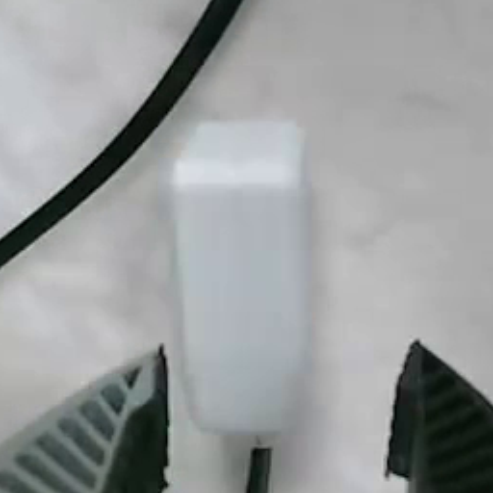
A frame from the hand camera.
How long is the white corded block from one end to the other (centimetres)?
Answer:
5.7 cm
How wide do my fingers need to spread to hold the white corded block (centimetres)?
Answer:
2.3 cm
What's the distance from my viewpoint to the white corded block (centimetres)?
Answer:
14.7 cm
